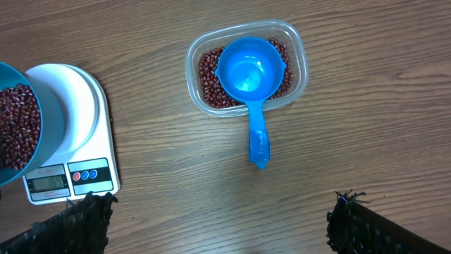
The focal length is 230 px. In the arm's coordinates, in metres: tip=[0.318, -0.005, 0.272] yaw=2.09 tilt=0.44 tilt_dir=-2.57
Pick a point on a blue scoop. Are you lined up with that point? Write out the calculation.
Blue scoop: pixel (251, 64)
Going straight down, the gripper lands at: (228, 149)
Offset right in the picture ≈ 0.033 m
Offset up in the picture ≈ 0.130 m
Picture right, in the arm's axes = (cos(yaw), sin(yaw)) = (cos(2.09), sin(2.09)) = (-0.496, 0.868)
Picture up, in the arm's axes = (-sin(yaw), cos(yaw)) = (-0.868, -0.496)
Move = offset right × picture right + offset up × picture up = 0.033 × (-0.496, 0.868) + 0.130 × (-0.868, -0.496) = (-0.129, -0.036) m
Goal = tip + move = (0.318, -0.005) + (-0.129, -0.036) = (0.189, -0.041) m
Length of the move = √((-0.129)² + (-0.036)²) = 0.134 m
Lined up (within 0.02 m)? 0.134 ≥ 0.02, so no
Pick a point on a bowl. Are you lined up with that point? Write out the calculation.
Bowl: pixel (275, 28)
Going straight down, the gripper lands at: (228, 149)
Offset right in the picture ≈ 0.063 m
Offset up in the picture ≈ 0.170 m
Picture right, in the arm's axes = (cos(yaw), sin(yaw)) = (cos(2.09), sin(2.09)) = (-0.496, 0.868)
Picture up, in the arm's axes = (-sin(yaw), cos(yaw)) = (-0.868, -0.496)
Move = offset right × picture right + offset up × picture up = 0.063 × (-0.496, 0.868) + 0.170 × (-0.868, -0.496) = (-0.179, -0.030) m
Goal = tip + move = (0.318, -0.005) + (-0.179, -0.030) = (0.139, -0.035) m
Length of the move = √((-0.179)² + (-0.030)²) = 0.181 m
Lined up (within 0.02 m)? 0.181 ≥ 0.02, so no
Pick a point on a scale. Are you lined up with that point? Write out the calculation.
Scale: pixel (79, 171)
Going straight down, the gripper lands at: (228, 149)
Offset right in the picture ≈ -0.240 m
Offset up in the picture ≈ -0.037 m
Picture right, in the arm's axes = (cos(yaw), sin(yaw)) = (cos(2.09), sin(2.09)) = (-0.496, 0.868)
Picture up, in the arm's axes = (-sin(yaw), cos(yaw)) = (-0.868, -0.496)
Move = offset right × picture right + offset up × picture up = -0.240 × (-0.496, 0.868) + (-0.037) × (-0.868, -0.496) = (0.151, -0.190) m
Goal = tip + move = (0.318, -0.005) + (0.151, -0.190) = (0.469, -0.195) m
Length of the move = √(0.151² + (-0.190)²) = 0.243 m
Lined up (within 0.02 m)? 0.243 ≥ 0.02, so no
